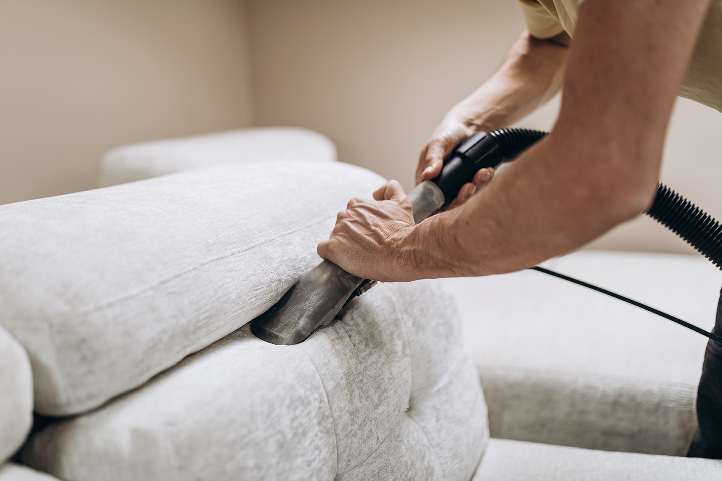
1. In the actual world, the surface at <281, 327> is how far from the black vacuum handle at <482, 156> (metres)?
Straight line: 0.317 metres.
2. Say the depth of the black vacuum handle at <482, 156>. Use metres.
Maybe 0.671 metres.
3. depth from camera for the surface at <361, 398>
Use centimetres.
Depth: 52.3 centimetres.
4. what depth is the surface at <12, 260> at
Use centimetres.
It's 41.8 centimetres away.
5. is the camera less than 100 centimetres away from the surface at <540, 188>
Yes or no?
Yes.
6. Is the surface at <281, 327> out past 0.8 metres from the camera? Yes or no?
No.
